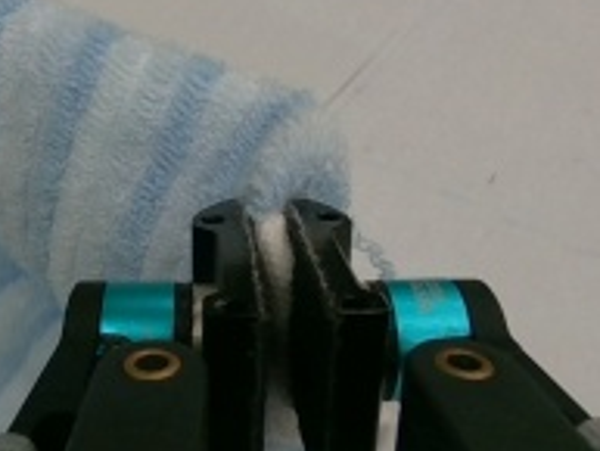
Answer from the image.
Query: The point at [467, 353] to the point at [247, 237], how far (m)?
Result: 0.03 metres.
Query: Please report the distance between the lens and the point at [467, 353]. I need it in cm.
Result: 8 centimetres.
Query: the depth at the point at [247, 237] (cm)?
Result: 9 centimetres.
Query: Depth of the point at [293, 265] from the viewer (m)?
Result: 0.10 metres.
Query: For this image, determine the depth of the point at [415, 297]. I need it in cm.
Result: 9 centimetres.
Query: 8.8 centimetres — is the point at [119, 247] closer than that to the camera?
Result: No.
